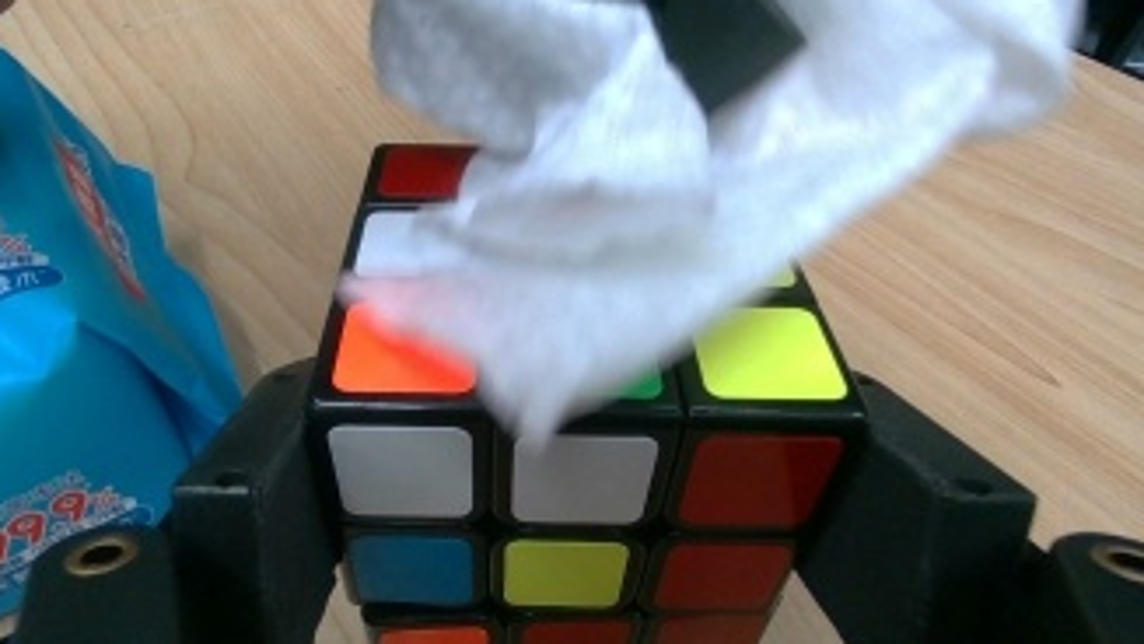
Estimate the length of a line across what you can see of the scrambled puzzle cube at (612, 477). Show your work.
True size ≈ 4.9 cm
Opposite edges: (325, 500), (845, 460)
Size in the image = sqrt((845 - 325)^2 + (500 - 460)^2) = 522 px
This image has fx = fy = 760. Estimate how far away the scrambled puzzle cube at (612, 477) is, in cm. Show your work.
Depth = focal length * true size / size in the image = 760 * 4.9 / 522 = 7.1 cm
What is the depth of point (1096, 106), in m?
0.301
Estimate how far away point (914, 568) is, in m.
0.062
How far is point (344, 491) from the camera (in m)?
0.073
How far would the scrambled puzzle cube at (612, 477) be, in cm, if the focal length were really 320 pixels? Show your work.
Depth = focal length * true size / size in the image = 320 * 4.9 / 522 = 3.0 cm
